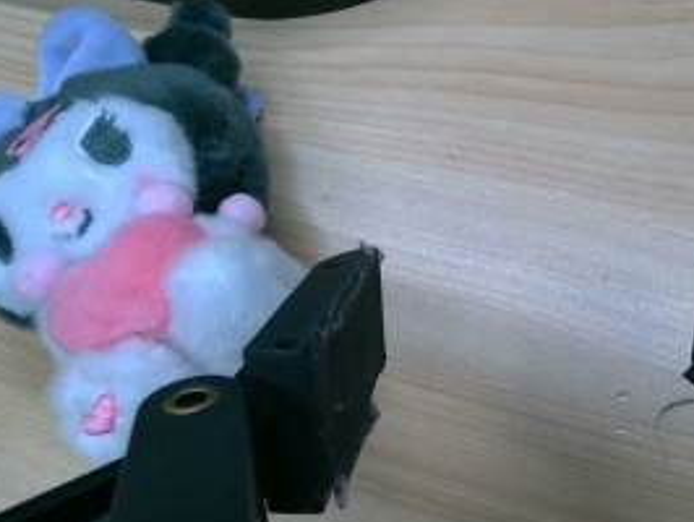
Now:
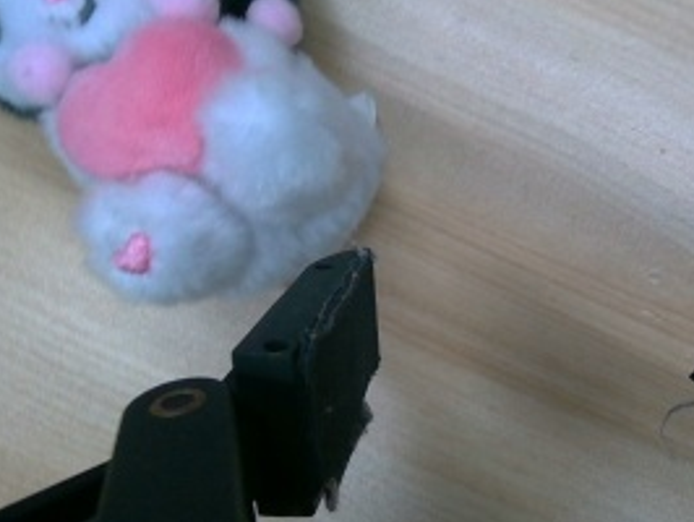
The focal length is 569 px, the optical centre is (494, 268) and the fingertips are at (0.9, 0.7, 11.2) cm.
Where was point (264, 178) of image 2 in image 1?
[218, 323]
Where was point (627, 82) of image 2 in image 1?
[561, 227]
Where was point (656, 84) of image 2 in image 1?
[587, 225]
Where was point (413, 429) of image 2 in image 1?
out of view
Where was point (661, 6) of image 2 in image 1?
[578, 165]
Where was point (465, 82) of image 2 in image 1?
[419, 250]
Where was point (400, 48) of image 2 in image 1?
[360, 232]
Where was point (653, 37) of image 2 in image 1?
[577, 189]
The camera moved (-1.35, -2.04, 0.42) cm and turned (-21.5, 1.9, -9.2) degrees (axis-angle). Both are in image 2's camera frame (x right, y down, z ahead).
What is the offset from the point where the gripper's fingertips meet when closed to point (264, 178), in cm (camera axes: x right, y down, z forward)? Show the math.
Match in image 1: (218, 323)
Lens distortion: small
Corrected for the turn = (218, 323) rotated by (21.5, -1.9, 9.2) degrees = (192, 54)
Disparity in y = 54 - 178 = -124 px
Pixels from centre = 54 - 268 = -214 px
Depth = (focal length * move down - pixels from centre * move ahead) / disparity = (569 * (-2.04) - (-214) * 0.42) / (-124) = (-1160.76 - (-89.88)) / (-124) = -1070.88 / (-124) = 8.6 cm
Right of the camera = (x - centre x) * depth / focal length = (264 - 494) * 8.6 / 569 = -3.5 cm
Down from the camera = (y - centre y) * depth / focal length = (178 - 268) * 8.6 / 569 = -1.4 cm
From the fingertips = (right, down, depth) - fingertips = (-3.5, -1.4, 8.6) - (0.9, 0.7, 11.2) = (-4.4, -2.1, -2.6) cm
Would the fingertips close on that exact spot? no
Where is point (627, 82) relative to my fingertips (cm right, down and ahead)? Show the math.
Match in image 1: (561, 227)
Lens distortion: small
Corrected for the turn = (561, 227) rotated by (21.5, -1.9, 9.2) degrees = (572, 8)
Disparity in y = 8 - 82 = -74 px
Pixels from centre = 8 - 268 = -260 px
Depth = (focal length * move down - pixels from centre * move ahead) / disparity = (569 * (-2.04) - (-260) * 0.42) / (-74) = (-1160.76 - (-109.2)) / (-74) = -1051.56 / (-74) = 14.2 cm
Right of the camera = (x - centre x) * depth / focal length = (627 - 494) * 14.2 / 569 = 3.3 cm
Down from the camera = (y - centre y) * depth / focal length = (82 - 268) * 14.2 / 569 = -4.6 cm
From the fingertips = (right, down, depth) - fingertips = (3.3, -4.6, 14.2) - (0.9, 0.7, 11.2) = (2.4, -5.3, 3.0) cm
Would the fingertips close on that exact spot? no
